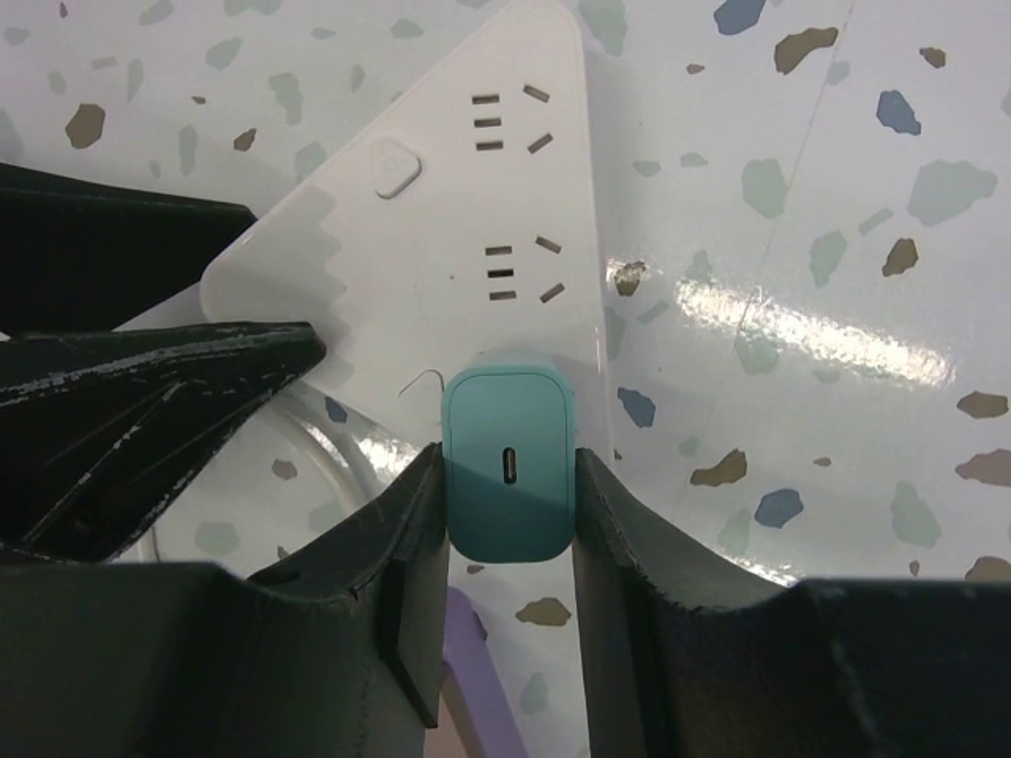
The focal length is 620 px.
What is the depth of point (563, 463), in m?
0.129
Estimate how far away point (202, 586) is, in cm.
4.0
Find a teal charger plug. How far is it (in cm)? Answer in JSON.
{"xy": [507, 409], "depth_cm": 12.8}
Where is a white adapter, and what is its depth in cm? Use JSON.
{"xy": [436, 248], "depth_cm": 17.4}
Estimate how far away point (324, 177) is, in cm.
17.3
